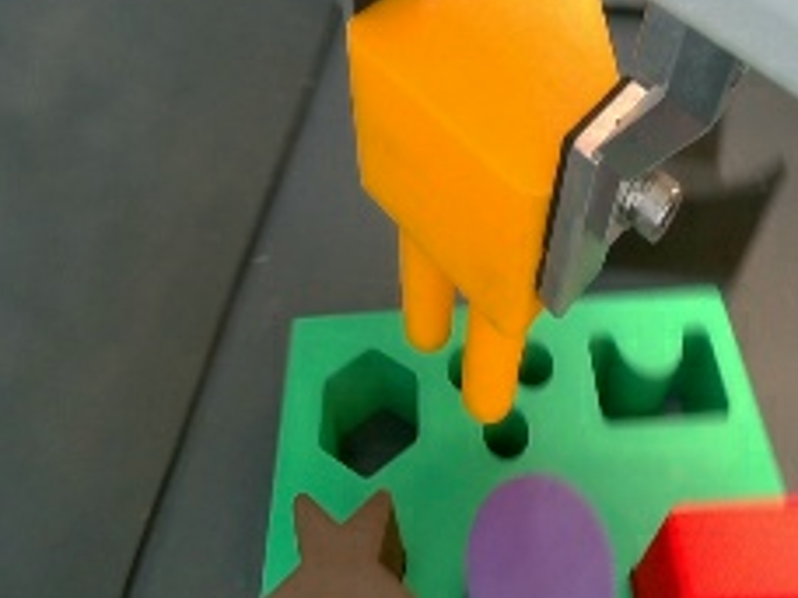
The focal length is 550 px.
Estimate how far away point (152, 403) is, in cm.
30.9
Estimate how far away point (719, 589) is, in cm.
17.5
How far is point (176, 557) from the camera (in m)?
0.290
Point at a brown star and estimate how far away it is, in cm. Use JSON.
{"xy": [337, 589], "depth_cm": 18.2}
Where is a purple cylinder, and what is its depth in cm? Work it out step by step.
Pixel: (533, 589)
Edges: (467, 592), (614, 592)
Size in pixels = 614 - 467 = 147 px
Actual size ≈ 4.8 cm
Distance = focal length · actual size / size in pixels = 550 · 4.8 / 147 = 18.0 cm
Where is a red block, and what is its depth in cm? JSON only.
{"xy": [754, 575], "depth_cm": 17.6}
